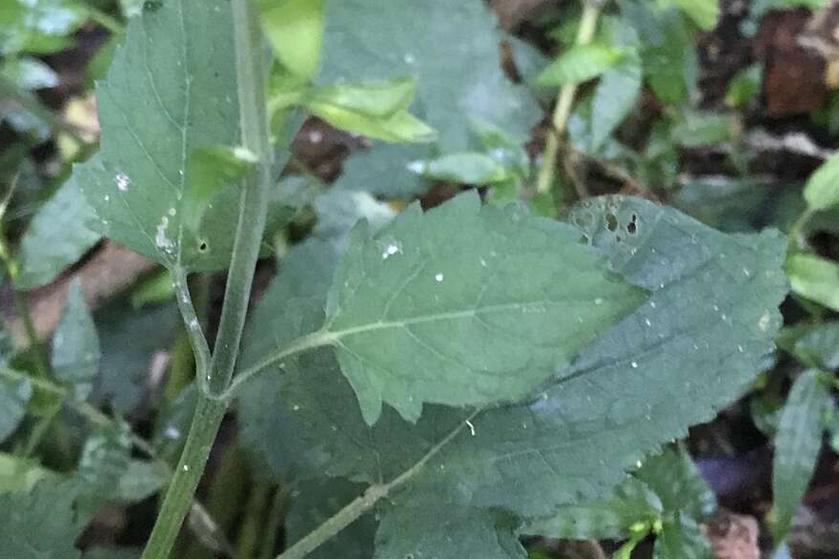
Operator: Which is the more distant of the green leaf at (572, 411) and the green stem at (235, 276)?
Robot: the green leaf
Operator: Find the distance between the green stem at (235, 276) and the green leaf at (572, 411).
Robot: 6.6 centimetres
